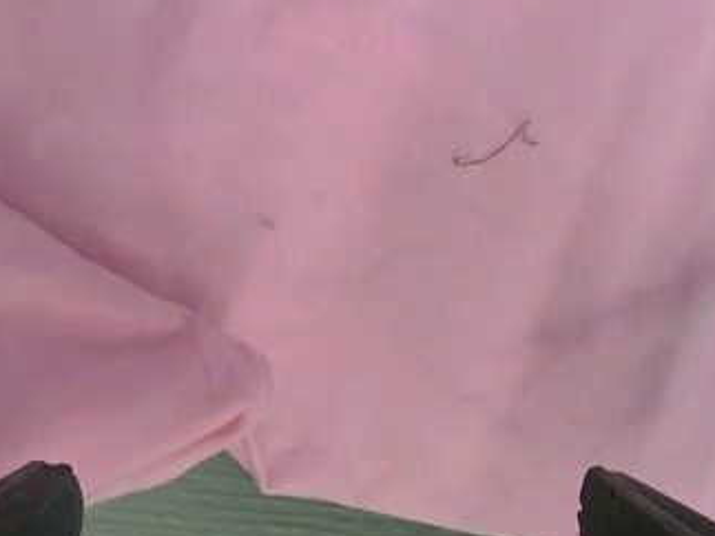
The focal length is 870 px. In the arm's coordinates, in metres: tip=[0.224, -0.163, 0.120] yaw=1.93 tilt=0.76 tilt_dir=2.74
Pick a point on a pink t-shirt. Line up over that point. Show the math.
Pink t-shirt: pixel (76, 151)
Spot straight below the gripper: (166, 367)
Gap right in the picture: about -0.007 m
Gap up in the picture: about 0.047 m
Picture right, in the arm's axes = (cos(yaw), sin(yaw)) = (cos(1.93), sin(1.93)) = (-0.352, 0.936)
Picture up, in the arm's axes = (-sin(yaw), cos(yaw)) = (-0.936, -0.352)
Move = gap right * picture right + gap up * picture up = -0.007 * (-0.352, 0.936) + 0.047 * (-0.936, -0.352) = (-0.042, -0.023) m
Goal = tip + move = (0.224, -0.163) + (-0.042, -0.023) = (0.182, -0.186) m
Length of the move = sqrt((-0.042)^2 + (-0.023)^2) = 0.048 m
Lined up before moving (within 0.02 m)? 0.048 >= 0.02, so no
